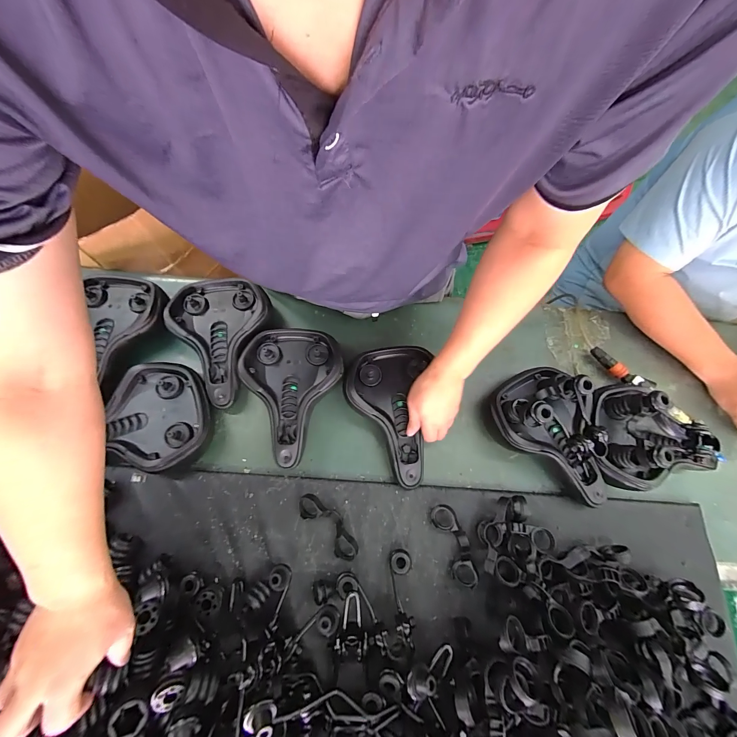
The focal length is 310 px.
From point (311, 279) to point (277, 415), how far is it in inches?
10.44

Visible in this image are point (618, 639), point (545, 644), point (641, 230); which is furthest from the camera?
point (641, 230)

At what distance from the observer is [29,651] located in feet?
0.995

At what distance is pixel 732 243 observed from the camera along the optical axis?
60.6 cm

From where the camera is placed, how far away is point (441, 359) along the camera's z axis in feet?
1.552

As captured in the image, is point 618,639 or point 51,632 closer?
point 51,632

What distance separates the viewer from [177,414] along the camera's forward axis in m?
0.555

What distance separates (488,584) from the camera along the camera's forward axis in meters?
0.499

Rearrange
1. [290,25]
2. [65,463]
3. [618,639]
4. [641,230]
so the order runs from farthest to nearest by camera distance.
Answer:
[641,230] → [618,639] → [65,463] → [290,25]

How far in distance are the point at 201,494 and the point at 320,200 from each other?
0.511m

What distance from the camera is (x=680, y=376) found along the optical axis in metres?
0.682

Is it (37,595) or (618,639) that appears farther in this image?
(618,639)

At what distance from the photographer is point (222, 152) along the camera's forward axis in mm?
202

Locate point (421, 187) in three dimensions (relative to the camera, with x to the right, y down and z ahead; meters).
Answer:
(0.042, -0.143, 0.245)

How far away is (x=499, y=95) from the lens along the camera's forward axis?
6.75 inches

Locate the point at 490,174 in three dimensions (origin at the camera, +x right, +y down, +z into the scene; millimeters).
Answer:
(91, -143, 231)

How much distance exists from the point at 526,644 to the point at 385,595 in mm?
200

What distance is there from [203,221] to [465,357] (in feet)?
1.149

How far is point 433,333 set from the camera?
26.77 inches

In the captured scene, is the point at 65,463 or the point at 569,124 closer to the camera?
the point at 569,124

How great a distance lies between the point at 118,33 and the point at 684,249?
0.833 m

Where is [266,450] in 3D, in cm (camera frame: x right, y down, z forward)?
(-19.1, 15.3, 58.4)

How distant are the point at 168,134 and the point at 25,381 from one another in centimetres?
21.5
